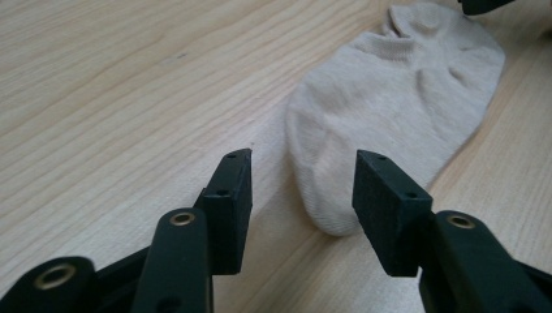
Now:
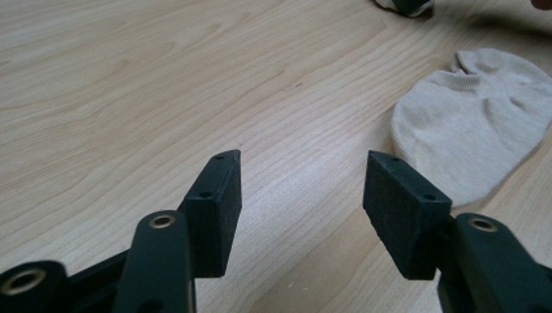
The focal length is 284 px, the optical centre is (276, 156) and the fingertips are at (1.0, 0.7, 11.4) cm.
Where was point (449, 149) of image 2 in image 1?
[367, 142]
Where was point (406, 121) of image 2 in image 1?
[312, 107]
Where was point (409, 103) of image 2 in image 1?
[319, 81]
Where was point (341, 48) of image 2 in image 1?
[248, 3]
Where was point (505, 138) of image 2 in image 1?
[439, 123]
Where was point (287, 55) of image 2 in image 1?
[173, 13]
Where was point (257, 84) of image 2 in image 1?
[123, 55]
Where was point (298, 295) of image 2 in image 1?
out of view
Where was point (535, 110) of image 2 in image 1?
[476, 83]
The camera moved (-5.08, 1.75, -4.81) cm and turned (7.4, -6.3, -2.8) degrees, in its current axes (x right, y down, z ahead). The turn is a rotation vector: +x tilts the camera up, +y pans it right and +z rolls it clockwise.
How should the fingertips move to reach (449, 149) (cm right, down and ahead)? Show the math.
Same point in image 1: (367, 142)
Lens distortion: small
Without the rotation = (367, 142) rotated by (-7.4, 6.3, 2.8) degrees = (403, 184)
Shift in x = 403 - 449 = -46 px
Pixels from centre = 403 - 276 = 127 px
Depth = (focal length * move right - pixels from centre * move ahead) / shift = (284 * (-5.08) - 127 * (-4.81)) / (-46) = (-1442.72 - (-610.87)) / (-46) = -831.85 / (-46) = 18.1 cm
Right of the camera = (x - centre x) * depth / focal length = (449 - 276) * 18.1 / 284 = 11.0 cm
Down from the camera = (y - centre y) * depth / focal length = (149 - 156) * 18.1 / 284 = -0.4 cm
Offset = (right, down, depth) - fingertips = (11.0, -0.4, 18.1) - (1.0, 0.7, 11.4) = (10.0, -1.1, 6.7) cm
Between the fingers? no
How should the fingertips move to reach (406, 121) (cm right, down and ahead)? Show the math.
Same point in image 1: (312, 107)
Lens distortion: small
Without the rotation = (312, 107) rotated by (-7.4, 6.3, 2.8) degrees = (345, 146)
Shift in x = 345 - 406 = -61 px
Pixels from centre = 345 - 276 = 69 px
Depth = (focal length * move right - pixels from centre * move ahead) / shift = (284 * (-5.08) - 69 * (-4.81)) / (-61) = (-1442.72 - (-331.89)) / (-61) = -1110.83 / (-61) = 18.2 cm
Right of the camera = (x - centre x) * depth / focal length = (406 - 276) * 18.2 / 284 = 8.3 cm
Down from the camera = (y - centre y) * depth / focal length = (121 - 156) * 18.2 / 284 = -2.2 cm
Offset = (right, down, depth) - fingertips = (8.3, -2.2, 18.2) - (1.0, 0.7, 11.4) = (7.3, -2.9, 6.8) cm
Between the fingers? no
